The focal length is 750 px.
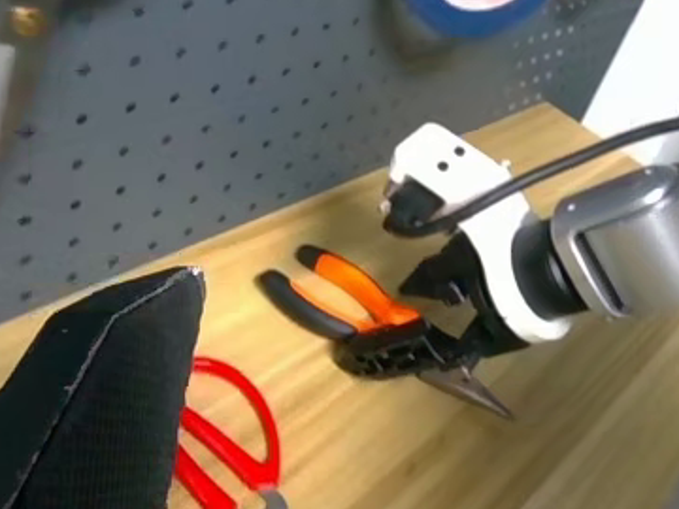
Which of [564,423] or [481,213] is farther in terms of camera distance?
[564,423]

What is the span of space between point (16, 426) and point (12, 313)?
0.340 metres

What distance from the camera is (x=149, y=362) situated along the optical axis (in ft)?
0.289

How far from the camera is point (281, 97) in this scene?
0.414 metres

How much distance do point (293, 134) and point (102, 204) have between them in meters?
0.123

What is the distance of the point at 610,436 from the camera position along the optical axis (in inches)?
16.55

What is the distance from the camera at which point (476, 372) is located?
429 millimetres

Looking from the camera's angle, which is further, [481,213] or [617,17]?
[617,17]

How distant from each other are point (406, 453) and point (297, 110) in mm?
201

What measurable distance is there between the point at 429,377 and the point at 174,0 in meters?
0.230

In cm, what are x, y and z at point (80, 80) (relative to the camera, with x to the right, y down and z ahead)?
(-10.8, -7.3, 31.4)

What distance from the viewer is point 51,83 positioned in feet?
1.002

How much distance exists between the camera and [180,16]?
327mm

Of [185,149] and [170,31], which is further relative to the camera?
[185,149]

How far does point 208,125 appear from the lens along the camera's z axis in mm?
388

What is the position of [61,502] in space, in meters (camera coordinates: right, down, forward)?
(-0.024, 0.022, 0.067)

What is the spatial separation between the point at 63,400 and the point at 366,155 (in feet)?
1.520

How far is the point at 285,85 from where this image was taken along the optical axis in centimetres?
40.9

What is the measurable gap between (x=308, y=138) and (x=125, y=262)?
131mm

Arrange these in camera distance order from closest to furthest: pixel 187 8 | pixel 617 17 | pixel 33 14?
pixel 33 14 < pixel 187 8 < pixel 617 17

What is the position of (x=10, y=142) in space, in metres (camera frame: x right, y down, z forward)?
(-0.135, -0.047, 0.312)

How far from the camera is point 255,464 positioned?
34.7 cm

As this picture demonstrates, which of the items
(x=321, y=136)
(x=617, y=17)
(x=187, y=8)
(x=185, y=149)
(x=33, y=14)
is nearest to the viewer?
(x=33, y=14)
